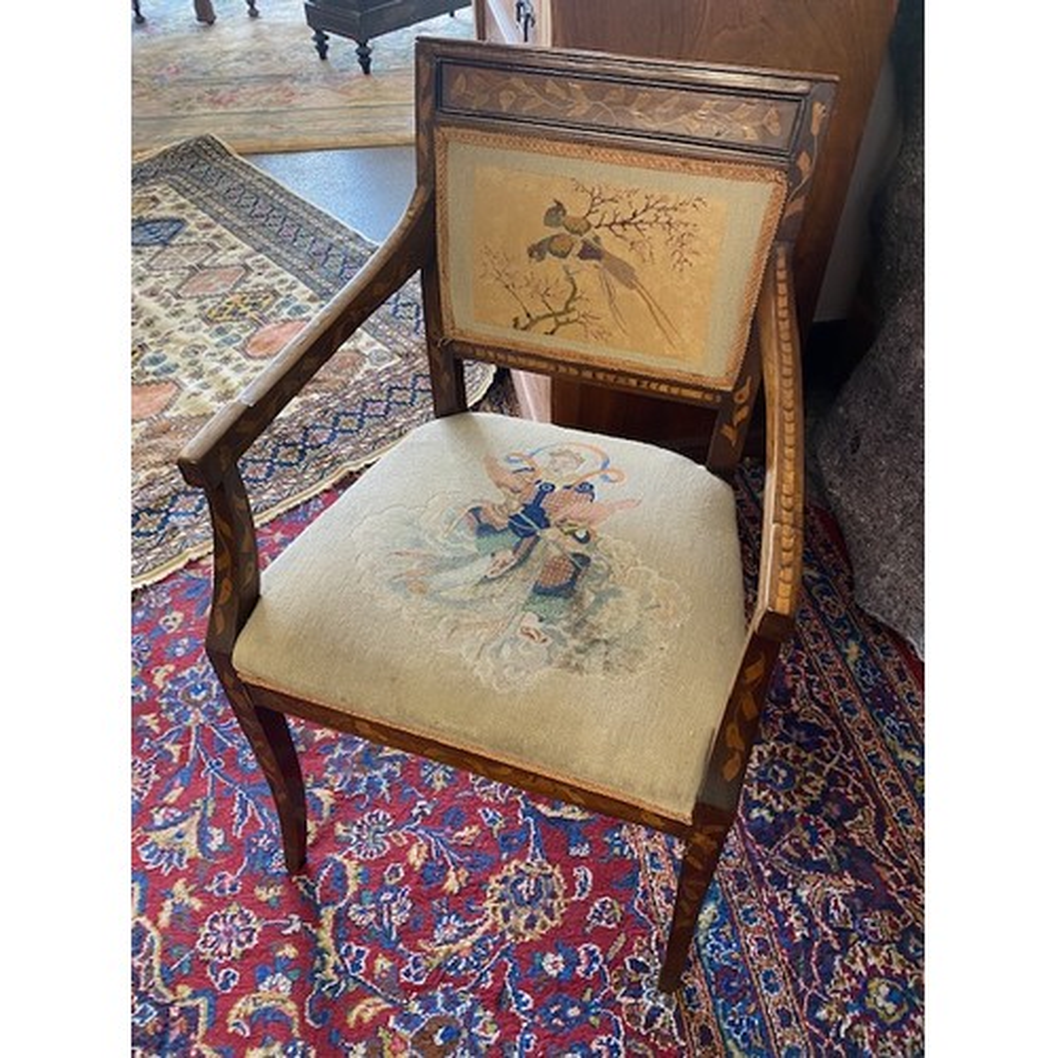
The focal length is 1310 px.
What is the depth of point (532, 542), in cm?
137.6
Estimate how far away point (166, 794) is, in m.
1.676
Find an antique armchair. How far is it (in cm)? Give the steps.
Pixel: (527, 513)
Edge pixels: (468, 767), (646, 64)
Size in the image = √((646 - 468)² + (767 - 64)²) = 725 px
Actual size ≈ 75.0 cm
Depth = focal length · actual size / size in the image = 1310 · 75.0 / 725 = 135.5 cm
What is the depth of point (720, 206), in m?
1.357
